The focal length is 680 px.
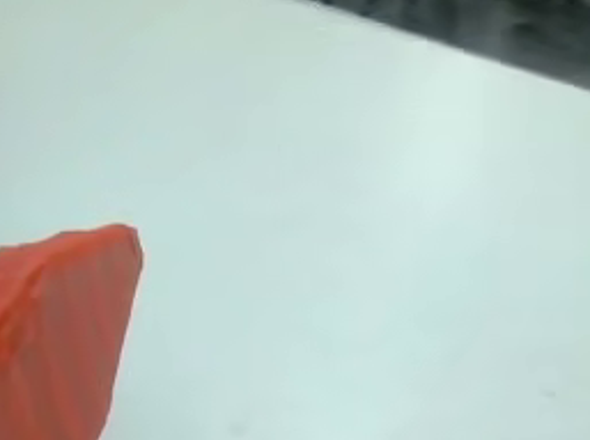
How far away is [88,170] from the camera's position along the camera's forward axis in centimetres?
37.0

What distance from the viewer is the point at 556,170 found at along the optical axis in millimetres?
436

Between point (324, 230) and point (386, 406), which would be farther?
point (324, 230)

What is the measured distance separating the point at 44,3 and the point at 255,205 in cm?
37.2

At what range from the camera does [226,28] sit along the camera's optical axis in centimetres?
63.3

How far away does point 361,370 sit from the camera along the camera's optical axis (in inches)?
9.83

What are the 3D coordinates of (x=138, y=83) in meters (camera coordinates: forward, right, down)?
(0.488, -0.102, -0.089)

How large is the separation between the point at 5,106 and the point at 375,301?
0.866 feet

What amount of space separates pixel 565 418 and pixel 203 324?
0.141m

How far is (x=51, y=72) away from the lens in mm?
491

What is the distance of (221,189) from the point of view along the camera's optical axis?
0.368 meters

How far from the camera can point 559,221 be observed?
1.225ft

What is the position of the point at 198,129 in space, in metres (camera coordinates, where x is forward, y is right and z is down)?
(0.433, -0.057, -0.053)

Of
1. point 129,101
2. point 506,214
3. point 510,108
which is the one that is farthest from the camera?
point 510,108

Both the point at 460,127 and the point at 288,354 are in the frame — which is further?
the point at 460,127

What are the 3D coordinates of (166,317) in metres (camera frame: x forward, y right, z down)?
(0.269, -0.049, 0.038)

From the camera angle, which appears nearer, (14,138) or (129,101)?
(14,138)

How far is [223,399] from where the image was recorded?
23.1 centimetres

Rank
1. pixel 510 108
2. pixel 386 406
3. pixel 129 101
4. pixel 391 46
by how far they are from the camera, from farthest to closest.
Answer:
pixel 391 46
pixel 510 108
pixel 129 101
pixel 386 406

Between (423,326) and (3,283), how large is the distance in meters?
0.208

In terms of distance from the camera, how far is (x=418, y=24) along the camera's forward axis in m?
3.190

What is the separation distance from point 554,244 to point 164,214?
7.84 inches

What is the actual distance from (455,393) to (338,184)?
6.65 inches
